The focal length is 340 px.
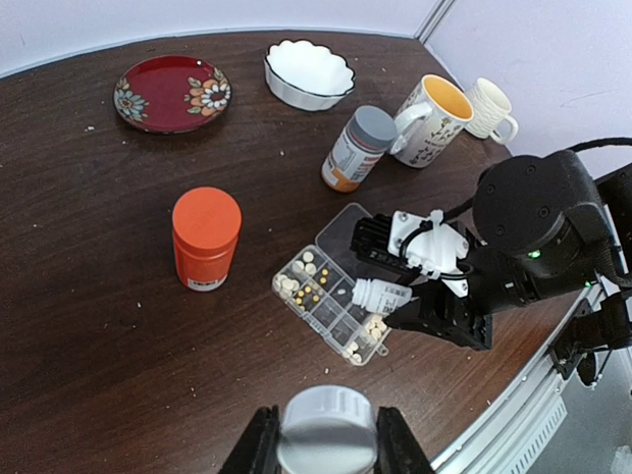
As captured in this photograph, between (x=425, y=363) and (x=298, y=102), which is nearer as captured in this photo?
(x=425, y=363)

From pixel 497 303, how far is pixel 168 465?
0.310 metres

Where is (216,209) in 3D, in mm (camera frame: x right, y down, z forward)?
(-74, -21, 247)

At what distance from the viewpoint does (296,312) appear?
341 mm

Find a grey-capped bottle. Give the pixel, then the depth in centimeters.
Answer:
(357,146), 35.9 centimeters

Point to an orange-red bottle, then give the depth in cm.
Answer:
[206, 235], 23.6 cm

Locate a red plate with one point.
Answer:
(173, 92)

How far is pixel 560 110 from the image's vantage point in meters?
0.571

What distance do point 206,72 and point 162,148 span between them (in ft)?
0.474

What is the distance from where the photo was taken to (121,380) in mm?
258

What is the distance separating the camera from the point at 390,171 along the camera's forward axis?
482 millimetres

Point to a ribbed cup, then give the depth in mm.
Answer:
(490,107), 557 mm

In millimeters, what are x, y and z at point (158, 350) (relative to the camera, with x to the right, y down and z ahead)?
(-146, 103, 282)

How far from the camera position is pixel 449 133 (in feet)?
1.395

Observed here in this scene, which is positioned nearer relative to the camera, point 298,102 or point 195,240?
point 195,240

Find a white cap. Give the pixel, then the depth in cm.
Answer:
(327, 426), 7.8 cm

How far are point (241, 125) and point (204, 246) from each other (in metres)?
0.249

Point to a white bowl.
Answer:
[309, 72]

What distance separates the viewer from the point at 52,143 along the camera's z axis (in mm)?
327

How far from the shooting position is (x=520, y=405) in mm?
381

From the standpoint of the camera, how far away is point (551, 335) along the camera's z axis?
0.461 meters

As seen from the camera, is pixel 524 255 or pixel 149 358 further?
pixel 149 358

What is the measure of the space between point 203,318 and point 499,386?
38.3cm
